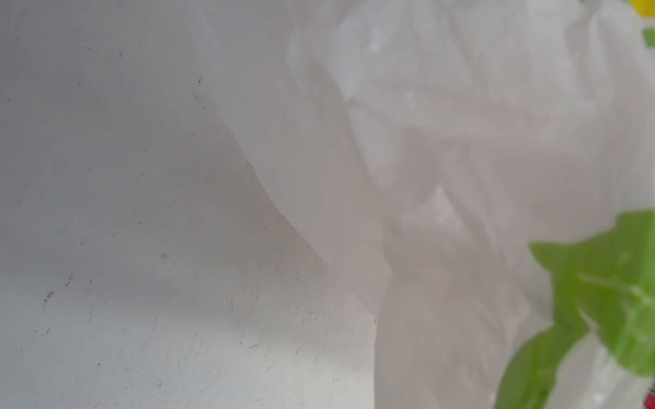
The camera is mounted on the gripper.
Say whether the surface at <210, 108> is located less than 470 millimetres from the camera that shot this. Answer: Yes.
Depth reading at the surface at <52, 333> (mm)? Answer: 215 millimetres.
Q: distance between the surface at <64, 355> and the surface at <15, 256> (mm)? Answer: 44 millimetres.
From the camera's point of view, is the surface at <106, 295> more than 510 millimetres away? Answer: No.
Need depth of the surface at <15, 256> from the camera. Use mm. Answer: 216 millimetres.
